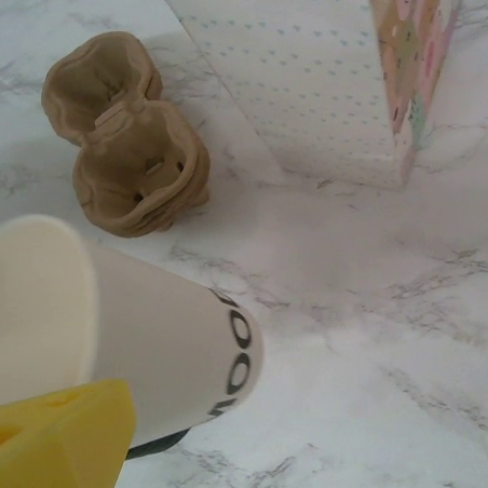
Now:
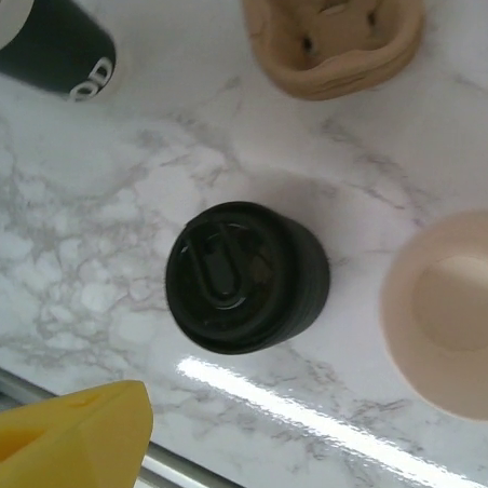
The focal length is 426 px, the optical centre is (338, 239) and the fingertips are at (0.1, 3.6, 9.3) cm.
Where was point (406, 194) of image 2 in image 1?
[244, 281]
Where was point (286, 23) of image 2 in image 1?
[115, 188]
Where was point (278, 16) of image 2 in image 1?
[104, 186]
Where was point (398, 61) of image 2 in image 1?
[192, 185]
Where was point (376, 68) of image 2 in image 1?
[175, 196]
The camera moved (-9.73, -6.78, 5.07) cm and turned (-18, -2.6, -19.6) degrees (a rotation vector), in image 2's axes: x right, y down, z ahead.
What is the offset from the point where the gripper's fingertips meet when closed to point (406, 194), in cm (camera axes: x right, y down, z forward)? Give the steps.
In image 1: (244, 281)
Lens distortion: small
Without the rotation = (244, 281) rotated by (18, 2.6, 19.6) degrees = (276, 117)
Shift in x = 276 − 406 = -130 px
Pixels from centre = 276 − 338 = -62 px
Depth = (focal length × move right − pixels from centre × move ahead) / shift = (426 × (-9.73) − (-62) × 5.07) / (-130) = (-4144.98 − (-314.34)) / (-130) = -3830.64 / (-130) = 29.5 cm
Right of the camera = (x − centre x) × depth / focal length = (406 − 338) × 29.5 / 426 = 4.7 cm
Down from the camera = (y − centre y) × depth / focal length = (194 − 239) × 29.5 / 426 = -3.1 cm
From the fingertips = (right, down, depth) − fingertips = (4.7, -3.1, 29.5) − (0.1, 3.6, 9.3) = (4.6, -6.7, 20.2) cm
Between the fingers? no
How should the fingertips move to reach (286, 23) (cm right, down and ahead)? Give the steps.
In image 1: (115, 188)
Lens distortion: small
Without the rotation = (115, 188) rotated by (18, 2.6, 19.6) degrees = (170, -32)
Shift in x = 170 − 286 = -116 px
Pixels from centre = 170 − 338 = -168 px
Depth = (focal length × move right − pixels from centre × move ahead) / shift = (426 × (-9.73) − (-168) × 5.07) / (-116) = (-4144.98 − (-851.76)) / (-116) = -3293.22 / (-116) = 28.4 cm
Right of the camera ≈ -3.5 cm
Down from the camera ≈ -14.6 cm
From the fingertips = (right, down, depth) − fingertips = (-3.5, -14.6, 28.4) − (0.1, 3.6, 9.3) = (-3.6, -18.2, 19.1) cm
Between the fingers? no
